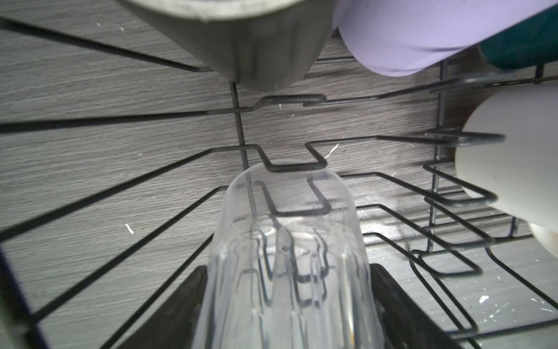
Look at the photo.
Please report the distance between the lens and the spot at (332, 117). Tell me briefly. It's roughly 6.2 inches from the lens.
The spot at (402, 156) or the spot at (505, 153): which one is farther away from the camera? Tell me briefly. The spot at (402, 156) is further away.
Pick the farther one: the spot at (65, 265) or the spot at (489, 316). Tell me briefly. My answer is the spot at (489, 316).
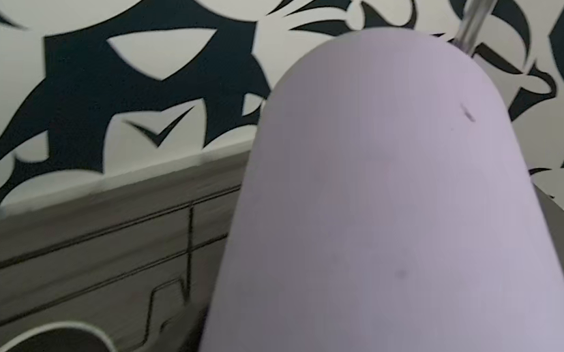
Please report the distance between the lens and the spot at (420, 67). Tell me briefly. It's roughly 4.3 inches from the lens.
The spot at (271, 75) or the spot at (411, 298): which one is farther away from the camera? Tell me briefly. The spot at (271, 75) is further away.
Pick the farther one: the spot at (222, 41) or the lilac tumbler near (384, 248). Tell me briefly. My answer is the spot at (222, 41).
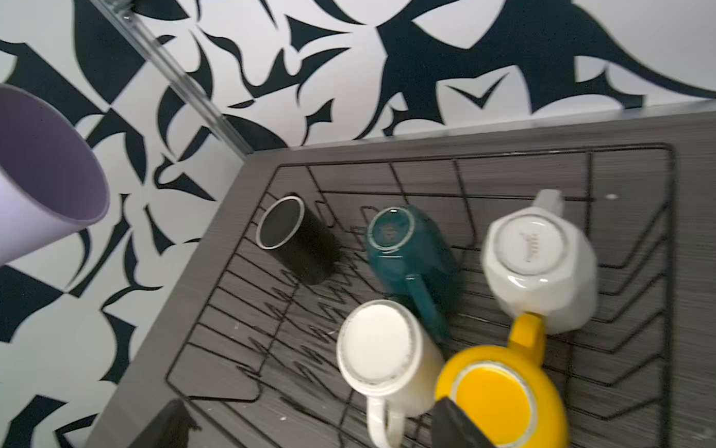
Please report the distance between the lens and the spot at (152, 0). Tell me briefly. It's roughly 23.6 inches from the lens.
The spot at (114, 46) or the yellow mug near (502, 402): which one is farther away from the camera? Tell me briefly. The spot at (114, 46) is further away.
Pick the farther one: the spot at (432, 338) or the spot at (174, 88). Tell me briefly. My answer is the spot at (174, 88).
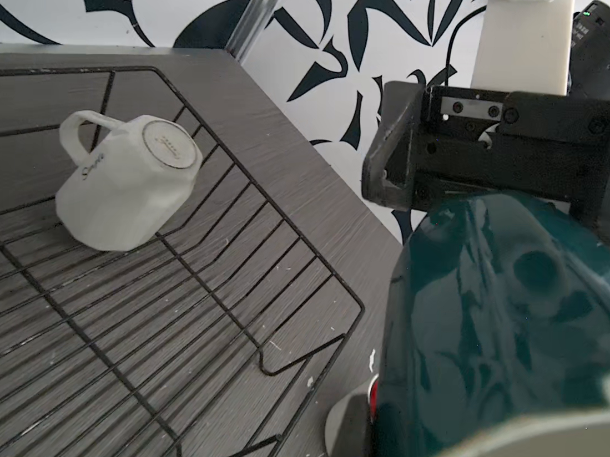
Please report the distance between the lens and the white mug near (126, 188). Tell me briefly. It's roughly 13.3 inches from the lens.
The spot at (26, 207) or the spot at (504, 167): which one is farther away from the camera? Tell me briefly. The spot at (26, 207) is further away.
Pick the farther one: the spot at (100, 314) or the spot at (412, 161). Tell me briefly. My answer is the spot at (100, 314).
